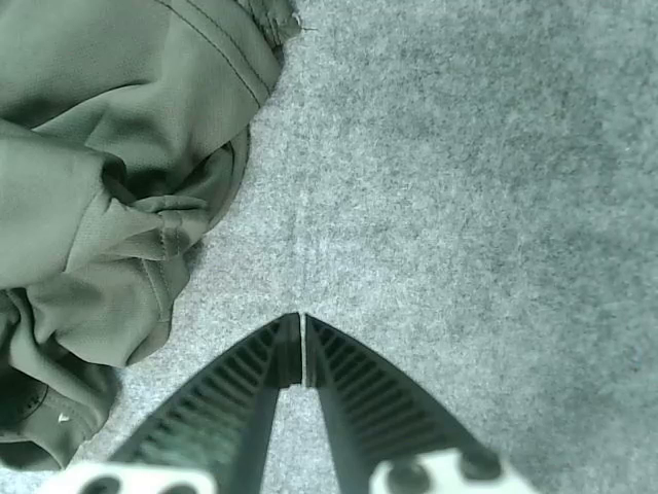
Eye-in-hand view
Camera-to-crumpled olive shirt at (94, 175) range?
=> 151mm
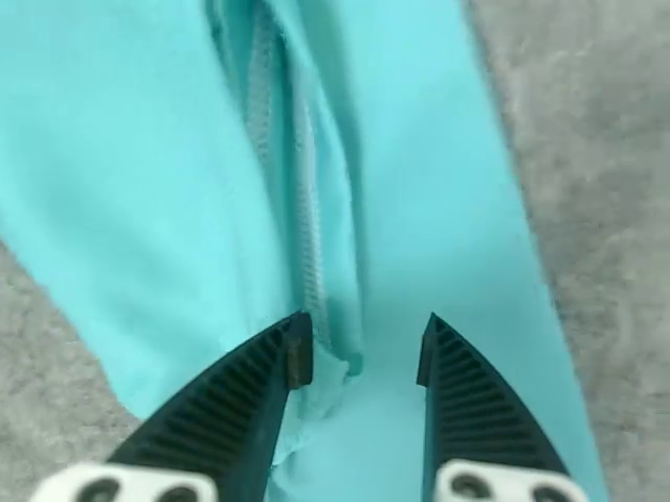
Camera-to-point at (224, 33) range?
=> 123mm
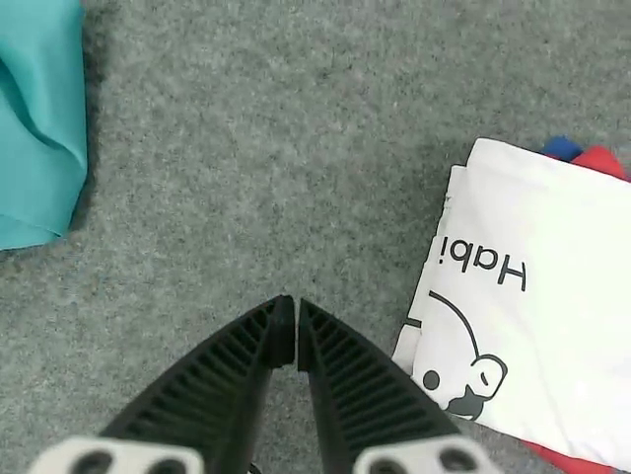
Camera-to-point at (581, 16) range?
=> 326mm
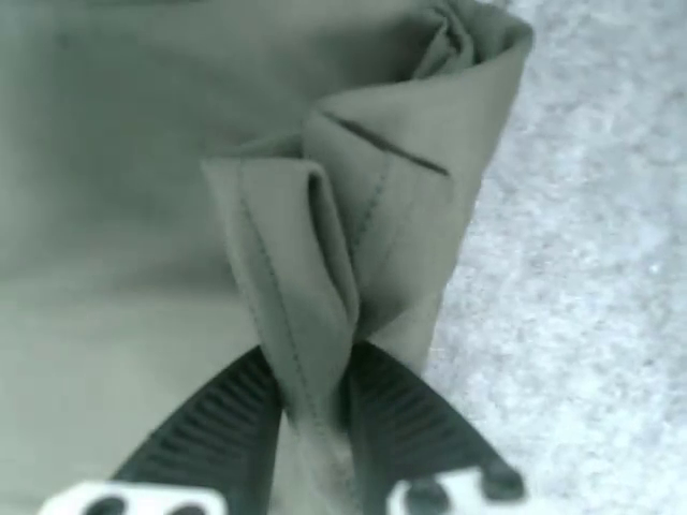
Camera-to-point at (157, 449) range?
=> 94mm
